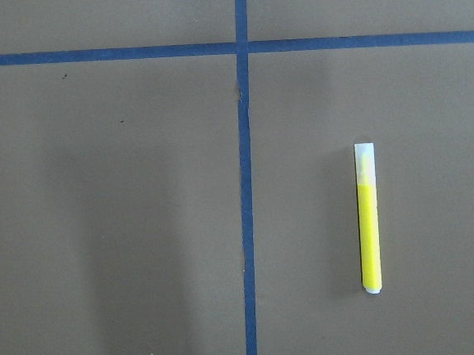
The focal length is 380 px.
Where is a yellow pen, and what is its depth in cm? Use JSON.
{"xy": [363, 150], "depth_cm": 33.1}
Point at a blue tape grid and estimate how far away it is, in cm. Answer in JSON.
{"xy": [243, 47], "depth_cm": 33.3}
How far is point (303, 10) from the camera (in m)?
0.329
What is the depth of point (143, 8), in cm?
33.3
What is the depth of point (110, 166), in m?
0.344
